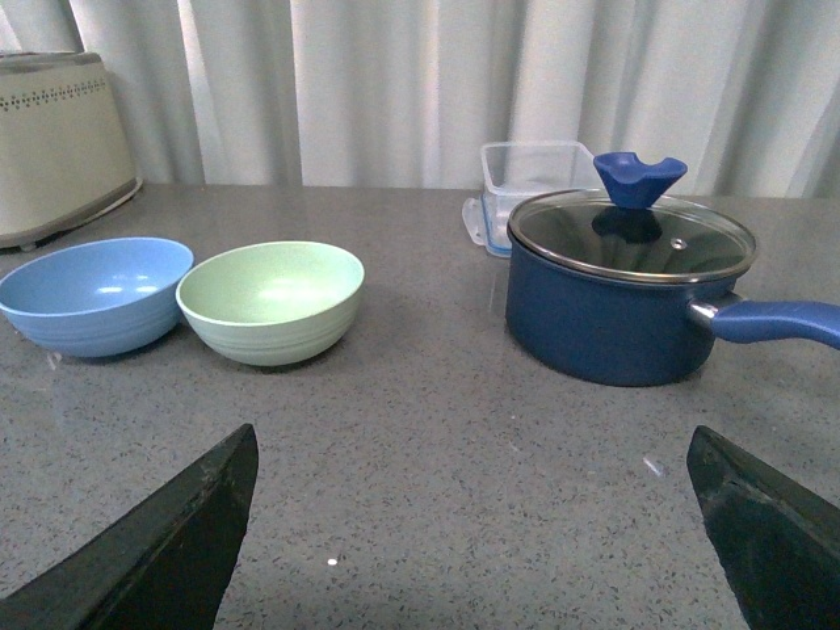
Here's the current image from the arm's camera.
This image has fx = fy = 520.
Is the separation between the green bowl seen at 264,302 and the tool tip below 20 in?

yes

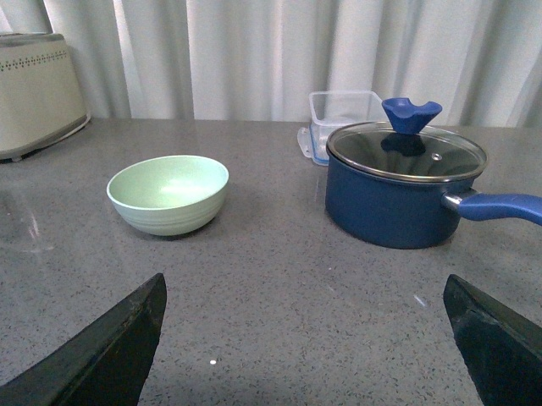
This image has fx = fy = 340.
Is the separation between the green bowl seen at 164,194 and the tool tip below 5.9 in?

no

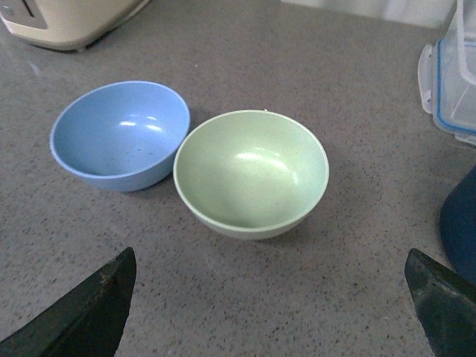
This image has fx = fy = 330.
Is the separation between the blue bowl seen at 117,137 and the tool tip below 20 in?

yes

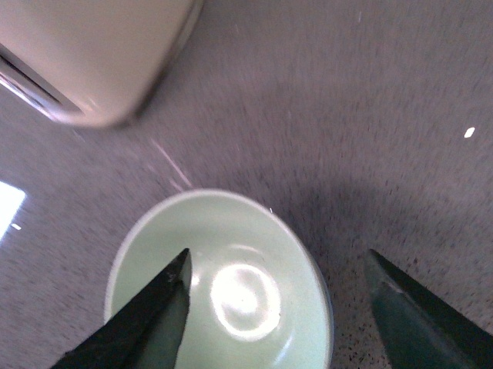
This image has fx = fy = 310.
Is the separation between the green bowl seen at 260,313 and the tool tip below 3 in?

no

